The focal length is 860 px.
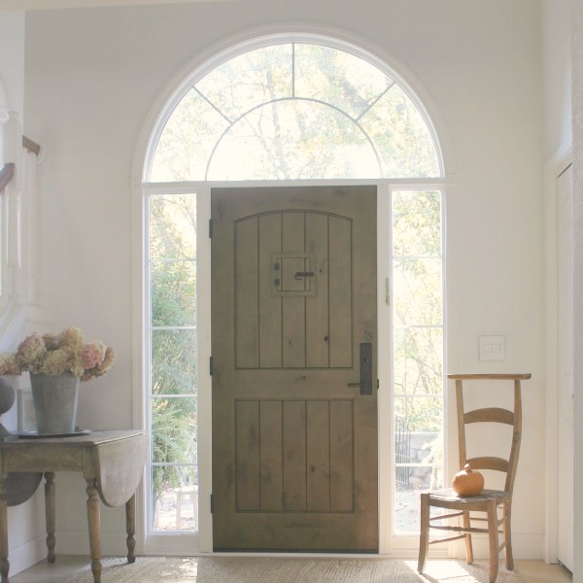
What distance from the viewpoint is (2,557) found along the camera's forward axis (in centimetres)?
396

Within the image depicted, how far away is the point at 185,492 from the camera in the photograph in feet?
15.5

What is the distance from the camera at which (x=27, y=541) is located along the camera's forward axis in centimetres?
450

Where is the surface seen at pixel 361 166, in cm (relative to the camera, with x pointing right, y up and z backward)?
(39, 69, -472)

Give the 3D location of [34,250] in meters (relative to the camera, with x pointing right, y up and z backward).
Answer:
(-1.42, 0.23, -4.75)

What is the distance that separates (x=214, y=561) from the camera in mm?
4488

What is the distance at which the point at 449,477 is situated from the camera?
4531 millimetres

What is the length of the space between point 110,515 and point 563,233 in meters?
2.83

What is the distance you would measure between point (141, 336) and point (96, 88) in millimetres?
1415

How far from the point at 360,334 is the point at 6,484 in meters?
1.94

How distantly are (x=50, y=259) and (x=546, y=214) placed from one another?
2723mm

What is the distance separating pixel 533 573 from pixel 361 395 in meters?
1.22

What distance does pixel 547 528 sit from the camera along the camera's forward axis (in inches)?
175

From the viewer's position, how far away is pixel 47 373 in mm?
4027

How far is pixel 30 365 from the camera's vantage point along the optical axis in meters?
4.01

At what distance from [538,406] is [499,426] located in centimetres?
23

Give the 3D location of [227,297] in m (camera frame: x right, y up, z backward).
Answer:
(-0.35, -0.03, -4.69)

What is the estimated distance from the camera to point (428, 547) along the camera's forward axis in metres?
4.55
